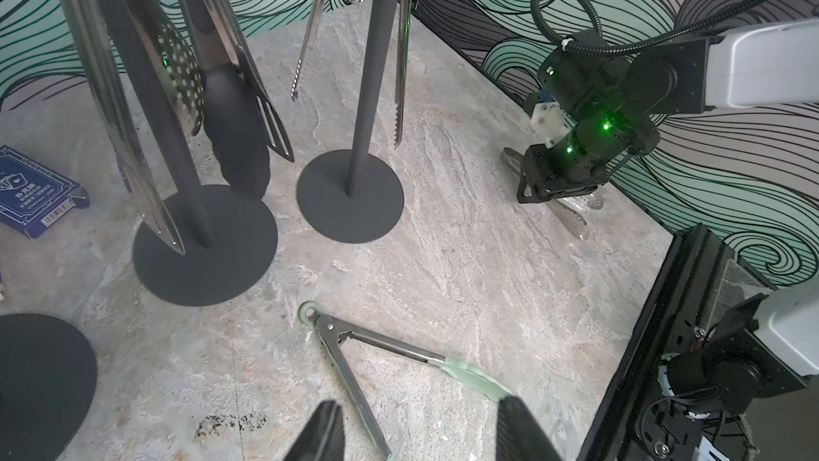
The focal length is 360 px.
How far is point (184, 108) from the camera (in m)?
0.19
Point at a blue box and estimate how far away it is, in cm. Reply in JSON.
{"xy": [19, 186], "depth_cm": 36.5}
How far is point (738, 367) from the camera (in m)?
0.36
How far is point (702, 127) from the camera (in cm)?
58.5
